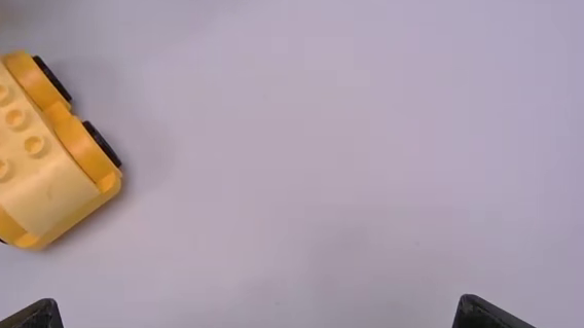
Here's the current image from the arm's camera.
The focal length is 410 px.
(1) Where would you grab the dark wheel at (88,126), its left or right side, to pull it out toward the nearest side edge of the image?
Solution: Left
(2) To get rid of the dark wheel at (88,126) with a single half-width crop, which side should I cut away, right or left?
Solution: Left
